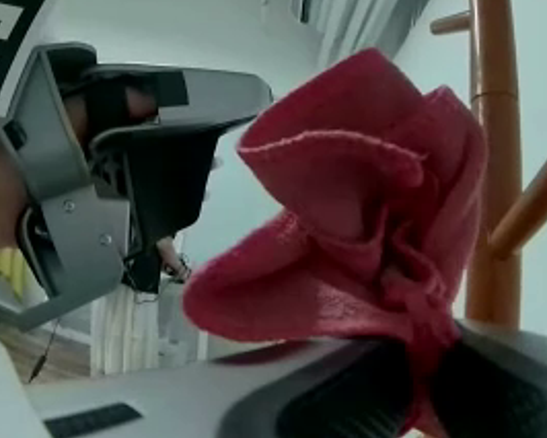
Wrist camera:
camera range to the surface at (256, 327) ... 11.0 cm
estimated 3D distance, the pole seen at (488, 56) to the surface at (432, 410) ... 19.2 cm
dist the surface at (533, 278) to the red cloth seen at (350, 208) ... 62.3 cm
